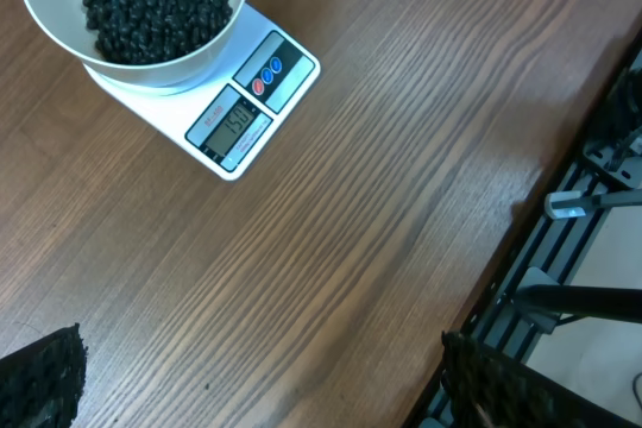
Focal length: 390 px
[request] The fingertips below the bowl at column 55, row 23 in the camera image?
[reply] Yes
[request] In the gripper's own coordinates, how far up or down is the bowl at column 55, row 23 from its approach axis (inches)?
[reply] Up: 3.0 inches
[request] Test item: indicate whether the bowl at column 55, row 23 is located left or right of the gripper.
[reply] Left
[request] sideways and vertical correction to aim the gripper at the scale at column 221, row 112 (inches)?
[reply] Left: 1.9 inches / up: 0.0 inches
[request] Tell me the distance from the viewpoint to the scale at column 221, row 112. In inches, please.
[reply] 14.0 inches
